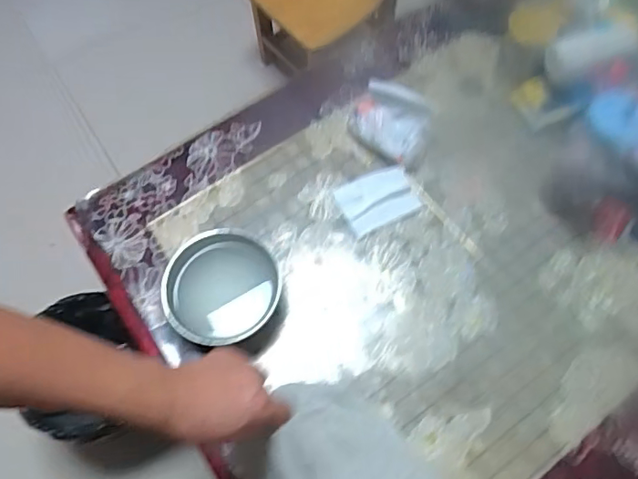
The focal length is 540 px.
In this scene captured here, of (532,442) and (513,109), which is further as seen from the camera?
(513,109)

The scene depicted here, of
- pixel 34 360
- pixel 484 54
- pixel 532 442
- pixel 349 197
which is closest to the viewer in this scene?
pixel 34 360

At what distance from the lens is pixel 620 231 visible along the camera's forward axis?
80.1 centimetres

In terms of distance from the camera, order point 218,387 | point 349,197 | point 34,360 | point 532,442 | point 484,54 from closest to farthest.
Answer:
point 34,360, point 218,387, point 532,442, point 349,197, point 484,54

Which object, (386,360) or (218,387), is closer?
(218,387)

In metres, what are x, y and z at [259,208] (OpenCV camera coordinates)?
(-0.093, -0.048, 0.834)

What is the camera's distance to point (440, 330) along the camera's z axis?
754 millimetres

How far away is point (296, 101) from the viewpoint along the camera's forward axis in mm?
908

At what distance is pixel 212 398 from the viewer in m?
0.445

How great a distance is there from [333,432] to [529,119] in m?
0.596

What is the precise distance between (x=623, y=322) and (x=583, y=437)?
0.180 meters

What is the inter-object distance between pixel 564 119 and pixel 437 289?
1.212 ft

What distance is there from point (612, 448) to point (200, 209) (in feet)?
2.175

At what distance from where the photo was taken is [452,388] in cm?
72.0

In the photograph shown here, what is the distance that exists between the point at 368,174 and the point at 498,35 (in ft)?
1.257

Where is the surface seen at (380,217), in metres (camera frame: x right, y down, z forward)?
(0.095, -0.034, 0.826)

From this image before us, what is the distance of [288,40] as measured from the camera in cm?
149.4

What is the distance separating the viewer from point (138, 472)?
42.44 inches

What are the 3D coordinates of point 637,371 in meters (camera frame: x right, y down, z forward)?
(0.439, 0.182, 0.731)

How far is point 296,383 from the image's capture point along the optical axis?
727 millimetres

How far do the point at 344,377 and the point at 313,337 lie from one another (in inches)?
2.72

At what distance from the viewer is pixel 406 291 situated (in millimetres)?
780

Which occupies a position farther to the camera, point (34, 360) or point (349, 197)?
point (349, 197)
